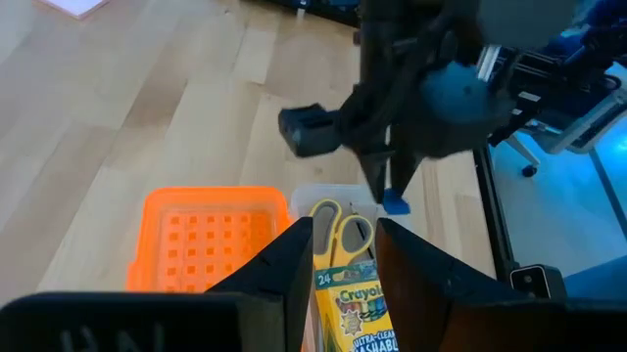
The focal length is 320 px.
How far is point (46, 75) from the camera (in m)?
0.358
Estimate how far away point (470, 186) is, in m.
0.450
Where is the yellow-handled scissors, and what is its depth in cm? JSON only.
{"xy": [336, 257], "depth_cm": 33.0}
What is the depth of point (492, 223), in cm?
42.4
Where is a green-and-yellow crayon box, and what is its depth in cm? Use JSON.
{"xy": [358, 331], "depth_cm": 27.4}
